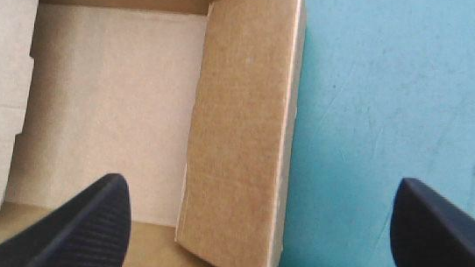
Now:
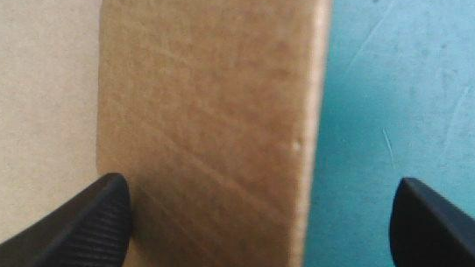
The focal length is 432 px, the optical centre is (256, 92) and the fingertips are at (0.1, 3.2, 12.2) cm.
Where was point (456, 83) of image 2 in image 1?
[375, 126]
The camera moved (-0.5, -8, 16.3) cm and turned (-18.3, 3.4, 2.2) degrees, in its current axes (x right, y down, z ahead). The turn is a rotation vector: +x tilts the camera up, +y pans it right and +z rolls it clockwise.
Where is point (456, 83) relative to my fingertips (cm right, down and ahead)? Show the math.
Match in image 1: (375, 126)
Lens distortion: small
Corrected for the turn = (375, 126) rotated by (18.3, -3.4, -2.2) degrees = (349, -18)
Disparity in x = 349 - 456 = -107 px
Pixels from centre = 349 - 256 = 93 px
Depth = (focal length · move right - pixels from centre · move ahead) / disparity = (432 · (-0.5) - 93 · 16.3) / (-107) = (-216 - 1515.9) / (-107) = -1731.9 / (-107) = 16.2 cm
Right of the camera = (x - centre x) · depth / focal length = (456 - 256) · 16.2 / 432 = 7.5 cm
Down from the camera = (y - centre y) · depth / focal length = (83 - 92) · 16.2 / 432 = -0.3 cm
From the fingertips = (right, down, depth) - fingertips = (7.5, -0.3, 16.2) - (0.1, 3.2, 12.2) = (7.4, -3.5, 4.0) cm
Between the fingers? no
